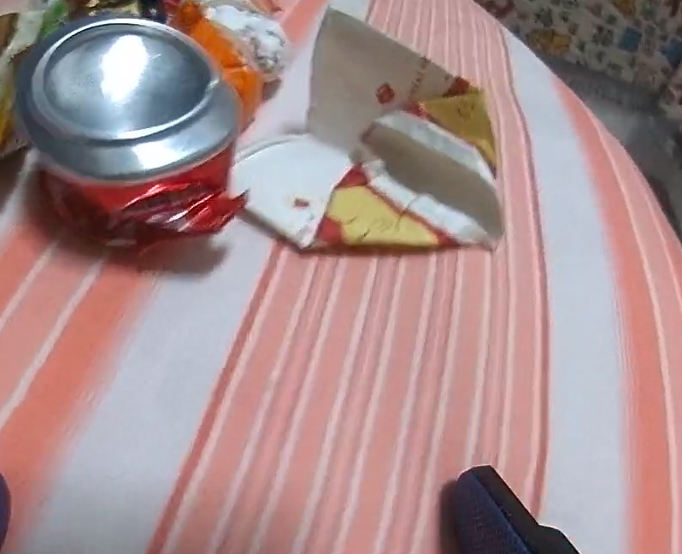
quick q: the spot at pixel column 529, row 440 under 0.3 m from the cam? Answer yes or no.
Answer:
yes
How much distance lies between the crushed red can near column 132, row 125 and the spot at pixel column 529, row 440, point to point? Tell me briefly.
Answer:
Close to 0.117 m.
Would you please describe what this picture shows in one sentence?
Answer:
A crushed can, a torn piece of cardboard packaging and some crumpled wrappers lie on a table covered with a striped cloth, with parts of a gripper at the edge of the view.
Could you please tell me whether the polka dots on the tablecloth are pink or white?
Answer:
The tablecloth has stripes, not polka dots.
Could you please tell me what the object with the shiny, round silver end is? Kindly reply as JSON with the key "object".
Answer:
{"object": "crushed can"}
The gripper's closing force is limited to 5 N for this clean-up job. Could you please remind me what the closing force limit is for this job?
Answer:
5 N
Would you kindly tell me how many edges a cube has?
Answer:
12 edges
